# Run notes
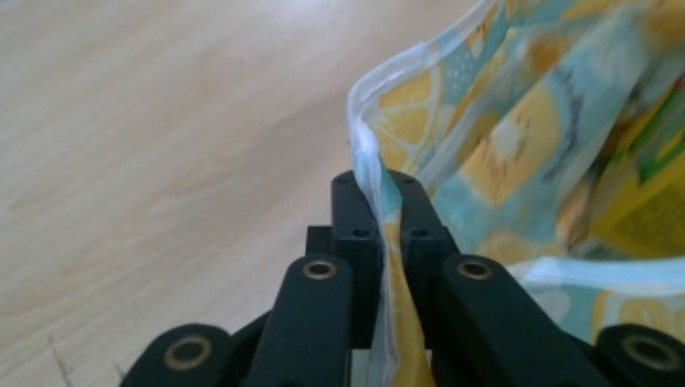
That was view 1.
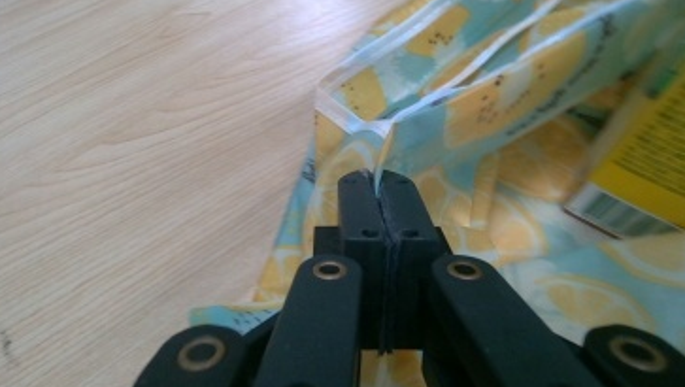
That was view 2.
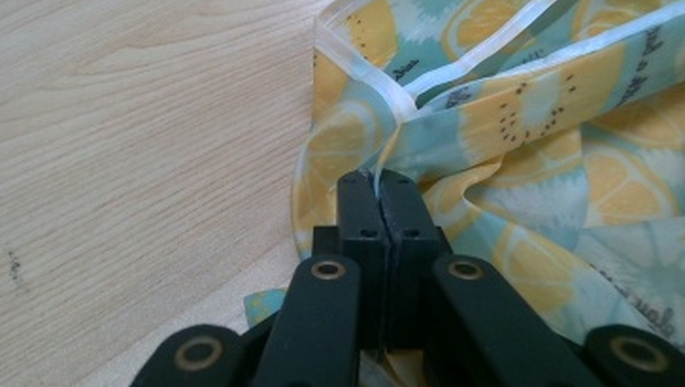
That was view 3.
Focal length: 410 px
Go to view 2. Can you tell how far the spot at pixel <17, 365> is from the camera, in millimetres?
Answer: around 137 millimeters
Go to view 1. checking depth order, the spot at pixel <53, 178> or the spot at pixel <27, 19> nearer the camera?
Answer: the spot at pixel <53, 178>
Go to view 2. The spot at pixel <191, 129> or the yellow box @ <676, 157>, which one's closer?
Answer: the yellow box @ <676, 157>
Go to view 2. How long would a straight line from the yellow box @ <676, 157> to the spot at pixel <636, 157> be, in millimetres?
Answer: around 10 millimeters
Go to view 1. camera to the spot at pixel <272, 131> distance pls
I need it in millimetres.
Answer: around 230 millimeters
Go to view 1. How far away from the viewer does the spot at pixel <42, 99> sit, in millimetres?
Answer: around 246 millimeters
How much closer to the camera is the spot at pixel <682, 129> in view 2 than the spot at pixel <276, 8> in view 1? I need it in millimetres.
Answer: 161 millimeters
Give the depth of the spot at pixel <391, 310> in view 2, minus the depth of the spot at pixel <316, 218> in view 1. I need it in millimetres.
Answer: -125 millimeters
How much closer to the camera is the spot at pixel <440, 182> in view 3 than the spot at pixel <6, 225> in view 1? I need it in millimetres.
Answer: 102 millimeters
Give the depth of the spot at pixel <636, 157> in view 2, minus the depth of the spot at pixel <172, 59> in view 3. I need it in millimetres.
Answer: -26 millimeters
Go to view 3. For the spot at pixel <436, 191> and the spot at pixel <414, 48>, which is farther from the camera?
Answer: the spot at pixel <414, 48>
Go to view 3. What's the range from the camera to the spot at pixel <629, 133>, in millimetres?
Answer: around 123 millimeters
